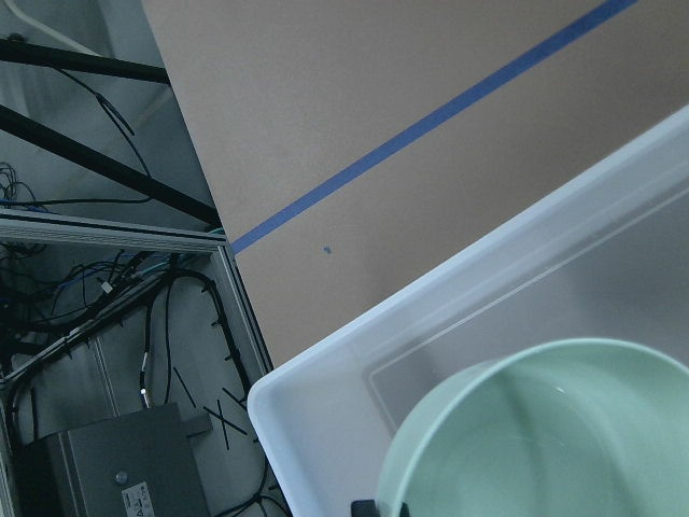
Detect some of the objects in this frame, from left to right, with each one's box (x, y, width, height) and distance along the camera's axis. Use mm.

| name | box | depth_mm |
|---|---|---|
| gray metal box | [14, 404, 195, 113] | 1070 |
| white plastic bin | [249, 107, 440, 410] | 264 |

